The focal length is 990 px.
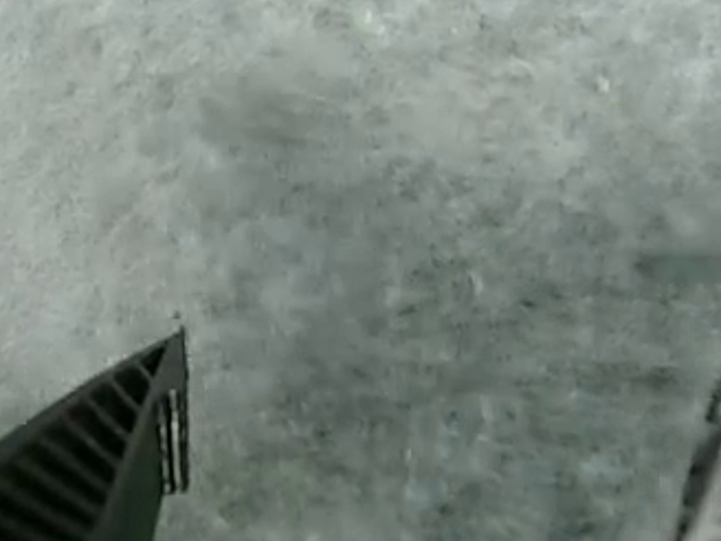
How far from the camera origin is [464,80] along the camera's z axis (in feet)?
0.810

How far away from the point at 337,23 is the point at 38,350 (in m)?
0.114

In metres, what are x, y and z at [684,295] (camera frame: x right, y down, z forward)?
(0.066, 0.005, 0.215)

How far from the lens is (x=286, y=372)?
0.221 m

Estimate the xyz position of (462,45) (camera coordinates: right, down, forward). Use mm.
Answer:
(26, -57, 251)

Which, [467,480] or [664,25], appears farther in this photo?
[664,25]

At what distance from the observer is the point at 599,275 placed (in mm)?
220

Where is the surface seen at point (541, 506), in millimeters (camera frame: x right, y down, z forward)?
(34, 45, 201)

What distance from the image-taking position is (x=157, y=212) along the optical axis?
244mm

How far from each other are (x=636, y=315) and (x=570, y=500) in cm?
4.1

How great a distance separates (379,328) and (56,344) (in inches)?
3.07

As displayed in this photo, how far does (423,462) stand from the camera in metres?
0.208

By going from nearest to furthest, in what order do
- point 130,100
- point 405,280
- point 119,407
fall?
point 119,407, point 405,280, point 130,100

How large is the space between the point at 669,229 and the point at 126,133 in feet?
0.441

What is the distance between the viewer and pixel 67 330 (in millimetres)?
235

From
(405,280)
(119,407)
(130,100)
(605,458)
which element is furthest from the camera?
(130,100)

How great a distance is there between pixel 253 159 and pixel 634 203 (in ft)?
0.292

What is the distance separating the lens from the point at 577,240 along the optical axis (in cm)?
22.4

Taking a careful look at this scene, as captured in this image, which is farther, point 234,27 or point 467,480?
point 234,27

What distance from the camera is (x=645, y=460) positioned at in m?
0.202

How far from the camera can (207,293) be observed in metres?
0.233

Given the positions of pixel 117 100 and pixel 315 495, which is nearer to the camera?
pixel 315 495
